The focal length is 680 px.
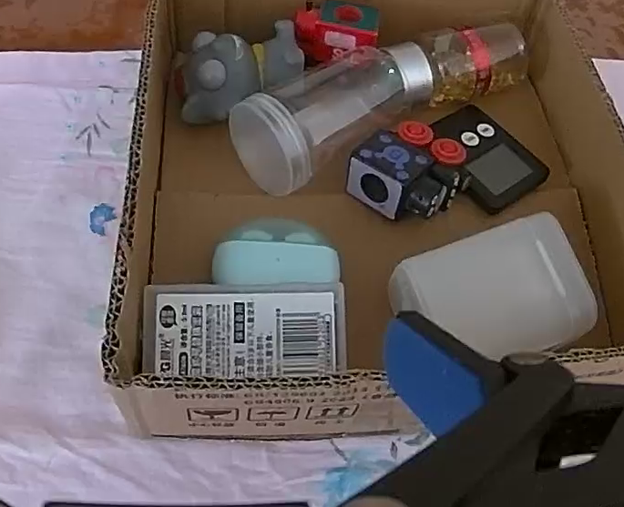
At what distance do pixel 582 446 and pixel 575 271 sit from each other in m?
0.22

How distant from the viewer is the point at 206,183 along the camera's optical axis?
1.156 ft

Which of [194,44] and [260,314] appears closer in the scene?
[260,314]

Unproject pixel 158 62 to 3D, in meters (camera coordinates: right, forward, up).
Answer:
(-0.081, 0.343, 0.101)

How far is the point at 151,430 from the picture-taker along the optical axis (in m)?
0.28

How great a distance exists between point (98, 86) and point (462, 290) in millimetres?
250

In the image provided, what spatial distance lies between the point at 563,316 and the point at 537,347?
1.9 cm

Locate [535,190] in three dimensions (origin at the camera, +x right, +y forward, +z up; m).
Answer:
(0.129, 0.375, 0.032)

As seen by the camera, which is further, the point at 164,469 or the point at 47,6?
the point at 47,6

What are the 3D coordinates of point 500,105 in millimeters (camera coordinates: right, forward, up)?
(121, 410, 89)

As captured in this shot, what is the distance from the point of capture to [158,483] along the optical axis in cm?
28.1

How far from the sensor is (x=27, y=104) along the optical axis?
1.240 ft

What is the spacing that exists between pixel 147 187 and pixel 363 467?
164 millimetres

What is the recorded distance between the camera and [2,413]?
0.29 meters

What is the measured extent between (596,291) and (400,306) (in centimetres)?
12.0

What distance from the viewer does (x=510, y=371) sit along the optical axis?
10.5cm

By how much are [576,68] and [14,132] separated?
0.33 metres

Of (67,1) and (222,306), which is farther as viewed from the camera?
(67,1)

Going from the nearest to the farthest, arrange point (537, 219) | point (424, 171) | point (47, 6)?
point (537, 219) → point (424, 171) → point (47, 6)

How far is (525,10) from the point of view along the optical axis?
40.3 cm

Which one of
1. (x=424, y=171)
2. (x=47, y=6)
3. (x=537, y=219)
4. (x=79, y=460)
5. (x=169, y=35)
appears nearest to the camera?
(x=79, y=460)

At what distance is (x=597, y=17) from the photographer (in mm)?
497

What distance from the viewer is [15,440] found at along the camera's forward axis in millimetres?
281
